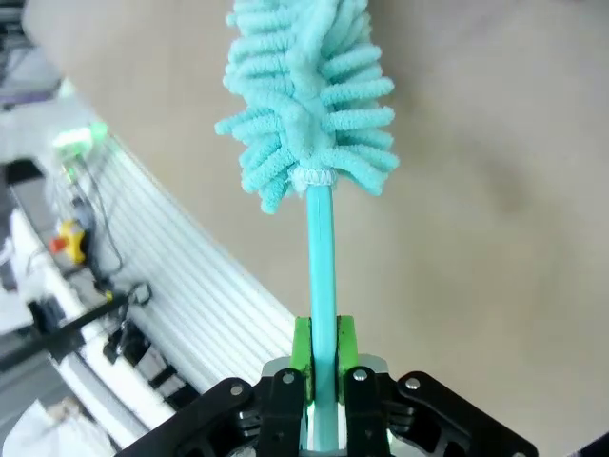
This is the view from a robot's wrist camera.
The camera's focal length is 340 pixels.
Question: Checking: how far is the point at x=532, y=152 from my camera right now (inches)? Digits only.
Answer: 8.4

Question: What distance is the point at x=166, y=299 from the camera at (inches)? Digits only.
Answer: 26.4

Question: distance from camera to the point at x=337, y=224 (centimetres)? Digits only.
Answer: 30.3

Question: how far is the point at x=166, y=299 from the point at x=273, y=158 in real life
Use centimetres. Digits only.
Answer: 63.0

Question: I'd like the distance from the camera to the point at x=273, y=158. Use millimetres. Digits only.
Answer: 126

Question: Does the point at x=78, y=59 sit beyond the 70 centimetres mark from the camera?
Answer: no

